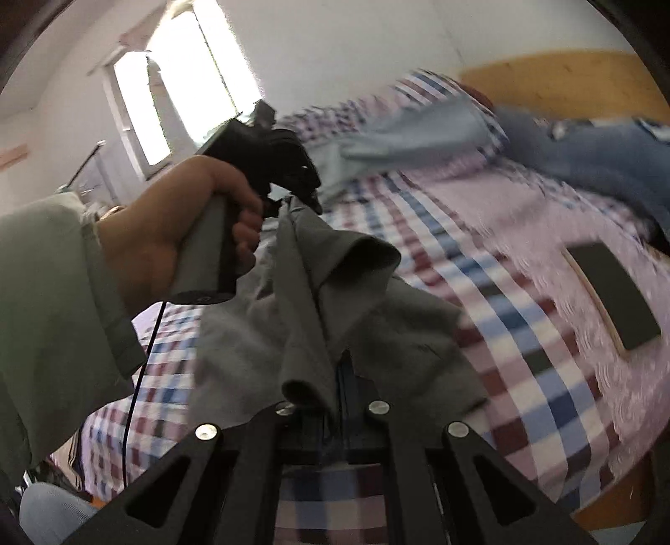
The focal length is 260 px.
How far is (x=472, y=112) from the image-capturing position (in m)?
0.52

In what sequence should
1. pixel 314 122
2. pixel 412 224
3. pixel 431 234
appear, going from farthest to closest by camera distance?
pixel 314 122 → pixel 412 224 → pixel 431 234

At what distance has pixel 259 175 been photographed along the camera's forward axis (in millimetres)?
186

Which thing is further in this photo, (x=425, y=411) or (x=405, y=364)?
(x=405, y=364)

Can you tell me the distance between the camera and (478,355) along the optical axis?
0.18 meters

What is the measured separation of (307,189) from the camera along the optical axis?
0.26 m

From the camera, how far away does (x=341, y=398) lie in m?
0.09

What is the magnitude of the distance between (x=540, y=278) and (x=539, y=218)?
207 mm

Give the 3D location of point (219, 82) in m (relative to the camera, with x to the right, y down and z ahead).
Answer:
(-0.668, -1.253, 1.056)

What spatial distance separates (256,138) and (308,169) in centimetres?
7.3

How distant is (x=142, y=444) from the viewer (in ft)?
0.72

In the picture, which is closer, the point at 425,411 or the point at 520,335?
the point at 425,411

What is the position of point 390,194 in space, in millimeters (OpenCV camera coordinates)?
(159, -254, 634)

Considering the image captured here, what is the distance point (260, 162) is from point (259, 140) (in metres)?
0.02

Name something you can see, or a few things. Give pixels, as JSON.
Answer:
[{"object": "dark phone", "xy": [612, 289]}, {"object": "window", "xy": [188, 79]}]

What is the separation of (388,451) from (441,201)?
527mm

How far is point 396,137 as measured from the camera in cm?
67.0

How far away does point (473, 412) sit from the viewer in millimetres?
148
